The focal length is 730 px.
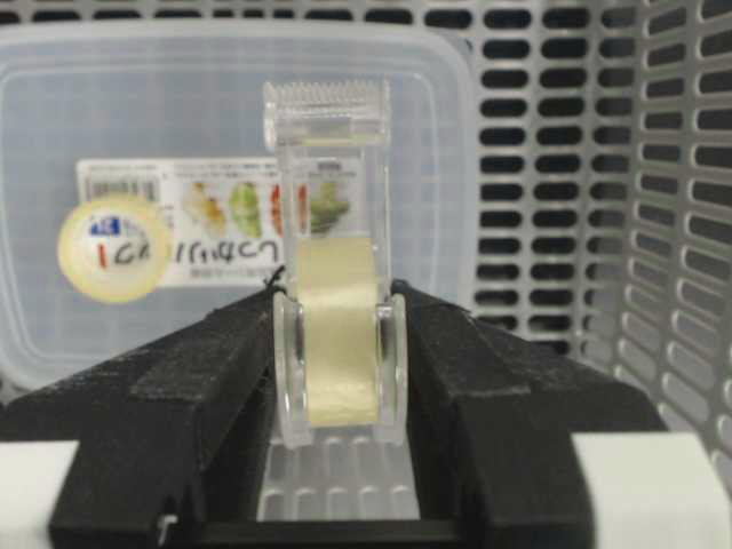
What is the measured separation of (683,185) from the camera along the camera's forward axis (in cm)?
32.7

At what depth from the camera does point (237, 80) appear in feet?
0.959

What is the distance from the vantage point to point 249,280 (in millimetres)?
308

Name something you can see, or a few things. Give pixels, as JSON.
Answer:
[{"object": "dispenser", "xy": [334, 286]}]

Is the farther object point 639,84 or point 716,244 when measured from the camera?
point 639,84

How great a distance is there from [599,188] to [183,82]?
0.740ft

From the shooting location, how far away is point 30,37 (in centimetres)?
28.5

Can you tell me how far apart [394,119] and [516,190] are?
0.380 ft

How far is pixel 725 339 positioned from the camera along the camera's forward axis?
0.299 m

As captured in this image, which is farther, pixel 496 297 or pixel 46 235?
pixel 496 297

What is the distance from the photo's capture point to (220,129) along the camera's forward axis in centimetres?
29.5

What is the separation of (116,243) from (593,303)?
25.5 centimetres

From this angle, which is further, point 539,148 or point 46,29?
point 539,148

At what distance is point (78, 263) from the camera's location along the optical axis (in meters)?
0.291

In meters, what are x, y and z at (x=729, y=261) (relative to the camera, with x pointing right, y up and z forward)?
(0.155, 0.003, 0.299)

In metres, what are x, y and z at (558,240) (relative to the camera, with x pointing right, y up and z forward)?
(0.112, 0.016, 0.396)

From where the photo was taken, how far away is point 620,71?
1.222ft
